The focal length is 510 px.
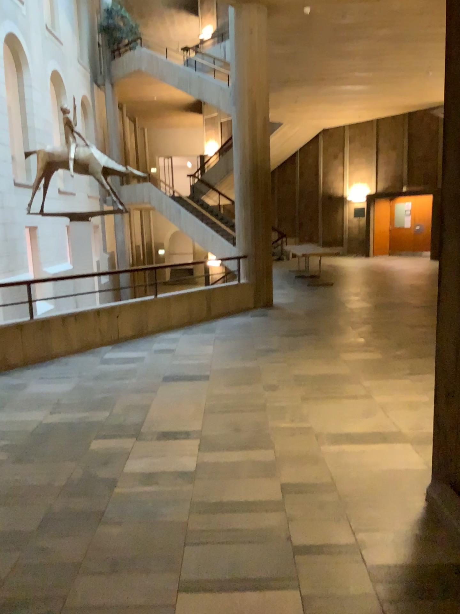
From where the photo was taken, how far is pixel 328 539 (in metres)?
2.41

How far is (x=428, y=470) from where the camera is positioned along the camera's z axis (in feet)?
9.70

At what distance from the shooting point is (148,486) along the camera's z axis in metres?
2.94

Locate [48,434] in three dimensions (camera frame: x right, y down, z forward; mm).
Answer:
(-1330, 936, 3707)

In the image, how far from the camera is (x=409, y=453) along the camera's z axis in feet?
10.6

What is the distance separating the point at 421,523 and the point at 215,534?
1010mm

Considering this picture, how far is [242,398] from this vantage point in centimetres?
434

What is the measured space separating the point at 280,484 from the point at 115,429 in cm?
142

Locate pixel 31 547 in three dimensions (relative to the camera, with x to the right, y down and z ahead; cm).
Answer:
(-95, 114, 242)

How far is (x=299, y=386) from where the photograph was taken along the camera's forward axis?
4.60 metres

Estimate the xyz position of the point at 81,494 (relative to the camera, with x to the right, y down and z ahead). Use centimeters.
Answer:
(-85, 107, 288)

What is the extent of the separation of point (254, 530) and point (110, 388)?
2527 mm

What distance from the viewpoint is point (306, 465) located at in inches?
123

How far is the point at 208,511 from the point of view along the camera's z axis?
8.75 ft

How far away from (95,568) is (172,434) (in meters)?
1.42

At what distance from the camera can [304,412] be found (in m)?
3.98
